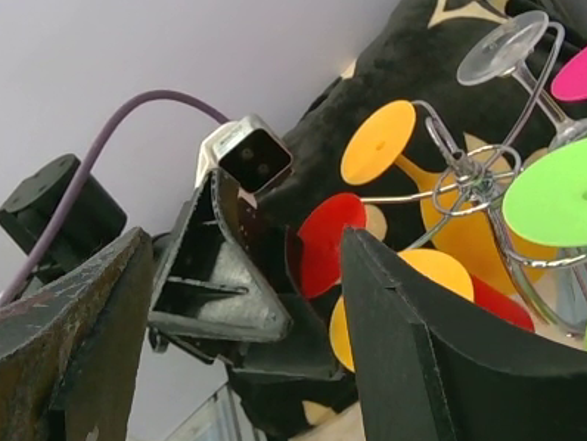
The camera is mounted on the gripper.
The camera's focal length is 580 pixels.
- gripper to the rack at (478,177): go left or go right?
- Right
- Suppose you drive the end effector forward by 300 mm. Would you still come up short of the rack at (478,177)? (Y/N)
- N
